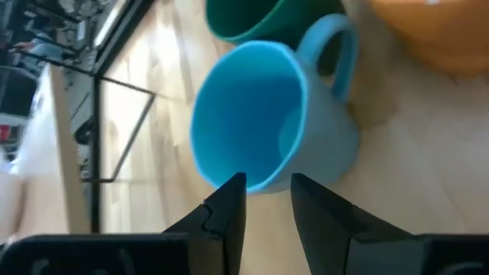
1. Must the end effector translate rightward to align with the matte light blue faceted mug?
Yes
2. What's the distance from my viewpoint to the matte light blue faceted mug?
202 mm
